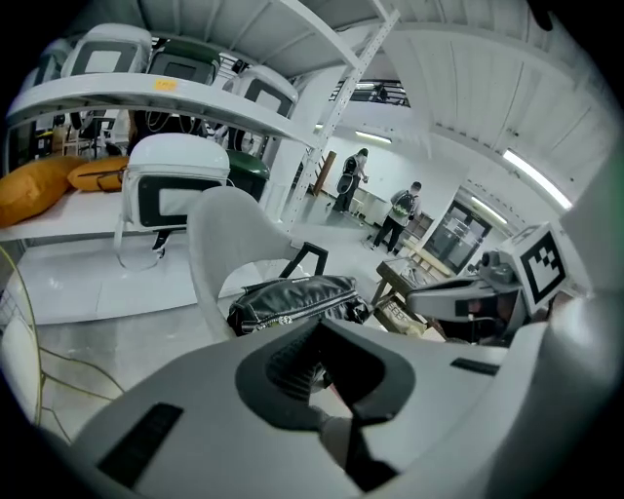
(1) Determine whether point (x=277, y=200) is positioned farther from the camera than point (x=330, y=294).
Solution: yep
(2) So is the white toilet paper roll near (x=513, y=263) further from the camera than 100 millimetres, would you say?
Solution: not in view
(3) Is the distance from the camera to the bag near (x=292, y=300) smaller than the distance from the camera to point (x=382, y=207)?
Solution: yep
